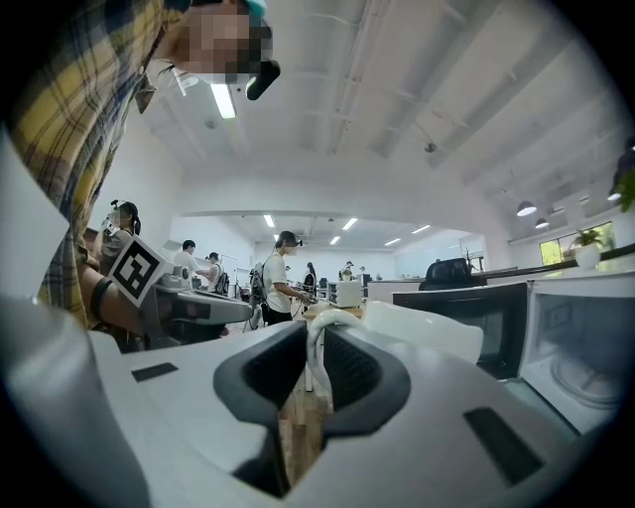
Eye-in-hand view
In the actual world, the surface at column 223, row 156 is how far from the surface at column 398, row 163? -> 148.9 inches.
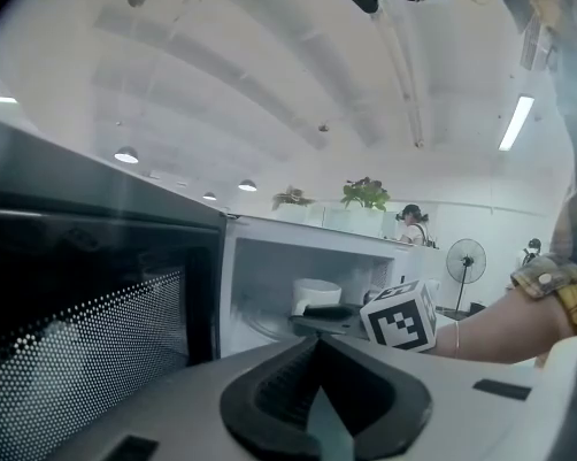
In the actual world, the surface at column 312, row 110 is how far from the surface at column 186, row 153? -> 150.3 inches.
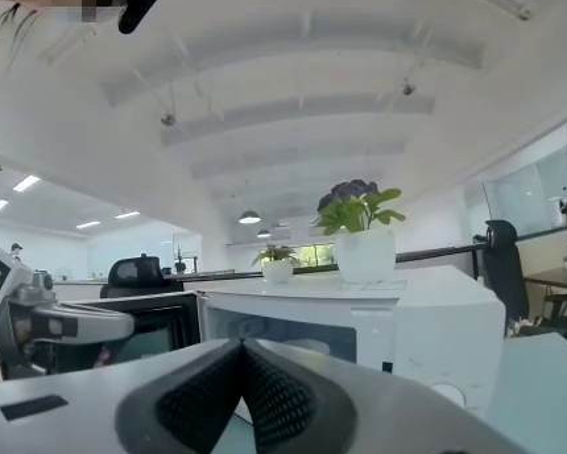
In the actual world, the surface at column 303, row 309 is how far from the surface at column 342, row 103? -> 156.6 inches.
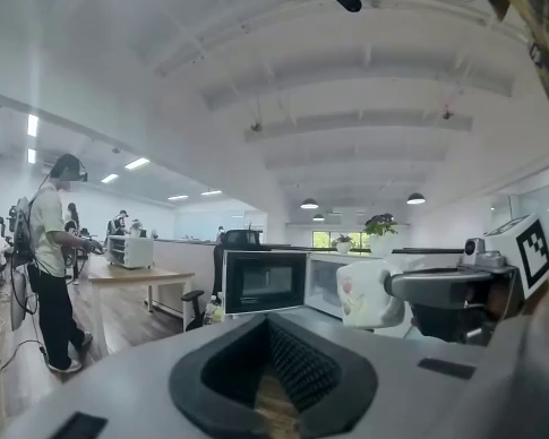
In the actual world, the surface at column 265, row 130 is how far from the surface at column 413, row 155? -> 155.4 inches.
